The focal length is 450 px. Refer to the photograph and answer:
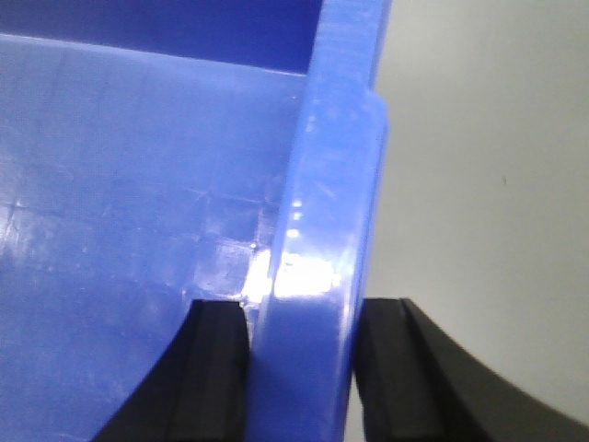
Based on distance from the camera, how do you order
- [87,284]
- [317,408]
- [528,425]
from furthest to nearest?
[87,284] → [317,408] → [528,425]

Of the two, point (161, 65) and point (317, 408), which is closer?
point (317, 408)

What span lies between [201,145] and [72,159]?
8.1cm

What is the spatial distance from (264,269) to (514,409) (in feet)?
0.72

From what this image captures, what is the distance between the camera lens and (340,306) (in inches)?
3.93

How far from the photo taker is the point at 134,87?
300 millimetres

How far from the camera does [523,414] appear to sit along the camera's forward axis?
6.5 cm

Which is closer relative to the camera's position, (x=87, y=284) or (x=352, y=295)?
(x=352, y=295)

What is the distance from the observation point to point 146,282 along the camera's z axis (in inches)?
10.51

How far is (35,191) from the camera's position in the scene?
29.0cm

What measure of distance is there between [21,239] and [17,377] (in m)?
0.08

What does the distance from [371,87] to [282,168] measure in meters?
0.17

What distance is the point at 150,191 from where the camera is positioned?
0.28 m

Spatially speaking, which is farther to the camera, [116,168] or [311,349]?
[116,168]

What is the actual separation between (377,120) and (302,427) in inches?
2.86

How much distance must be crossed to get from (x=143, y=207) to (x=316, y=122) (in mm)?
185

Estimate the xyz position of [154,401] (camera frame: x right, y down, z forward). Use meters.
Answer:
(-0.023, 0.032, 0.076)

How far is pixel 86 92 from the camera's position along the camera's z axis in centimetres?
29.2

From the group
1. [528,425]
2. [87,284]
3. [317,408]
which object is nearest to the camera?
[528,425]

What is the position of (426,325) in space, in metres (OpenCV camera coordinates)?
(0.028, 0.025, 0.096)

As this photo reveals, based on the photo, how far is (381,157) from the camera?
113 mm

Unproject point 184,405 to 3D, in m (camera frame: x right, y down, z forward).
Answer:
(-0.018, 0.032, 0.075)

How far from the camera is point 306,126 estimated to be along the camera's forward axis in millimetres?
114
